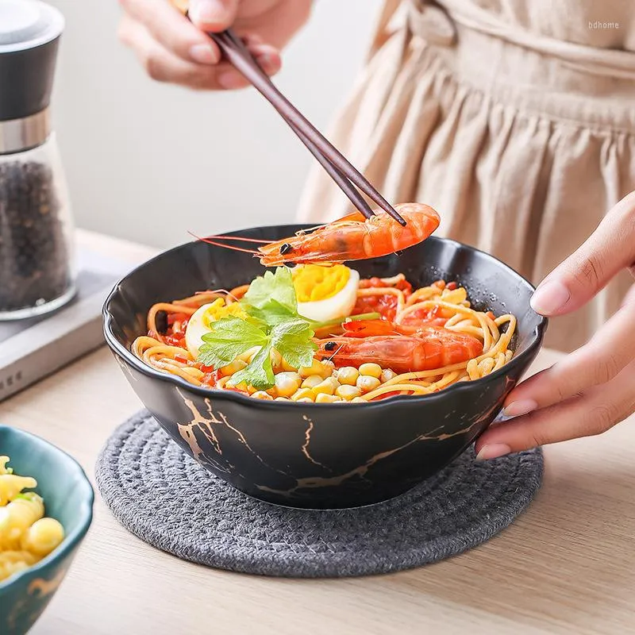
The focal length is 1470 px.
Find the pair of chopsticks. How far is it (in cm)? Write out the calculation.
Pixel: (304, 127)
Edge pixels: (217, 33), (401, 224)
Apparent size = sqrt((401 - 217)^2 + (224 - 33)^2) = 265 px
Actual size ≈ 12.0 cm
Distance from the camera = focal length * actual size / apparent size = 1470 * 12.0 / 265 = 66.6 cm
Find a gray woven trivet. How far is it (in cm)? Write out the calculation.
Pixel: (302, 535)
Edge pixels: (105, 500), (509, 522)
Apparent size = sqrt((509 - 105)^2 + (522 - 500)^2) = 405 px
Actual size ≈ 17.3 cm
Distance from the camera = focal length * actual size / apparent size = 1470 * 17.3 / 405 = 62.8 cm
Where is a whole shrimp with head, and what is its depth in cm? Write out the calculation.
Pixel: (348, 236)
Edge pixels: (205, 241), (438, 222)
Apparent size = sqrt((438 - 205)^2 + (241 - 222)^2) = 234 px
Actual size ≈ 10.4 cm
Distance from the camera = focal length * actual size / apparent size = 1470 * 10.4 / 234 = 65.3 cm
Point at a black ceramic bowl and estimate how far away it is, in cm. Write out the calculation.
Pixel: (313, 429)
Edge pixels: (129, 381), (510, 387)
Apparent size = sqrt((510 - 129)^2 + (387 - 381)^2) = 381 px
Actual size ≈ 15.8 cm
Distance from the camera = focal length * actual size / apparent size = 1470 * 15.8 / 381 = 61.0 cm
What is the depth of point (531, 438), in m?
0.642
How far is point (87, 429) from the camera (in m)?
0.703
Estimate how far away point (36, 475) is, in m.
0.573
